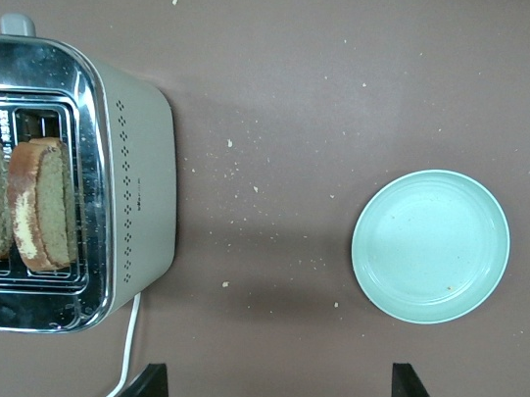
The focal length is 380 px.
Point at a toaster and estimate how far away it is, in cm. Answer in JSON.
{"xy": [50, 90], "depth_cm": 29.3}
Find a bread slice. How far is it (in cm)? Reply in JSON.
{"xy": [39, 176], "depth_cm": 26.8}
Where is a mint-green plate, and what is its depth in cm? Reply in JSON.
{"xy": [431, 242], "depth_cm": 49.3}
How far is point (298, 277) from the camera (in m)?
0.508
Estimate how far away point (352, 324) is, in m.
0.519
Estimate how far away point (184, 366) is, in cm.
53.3
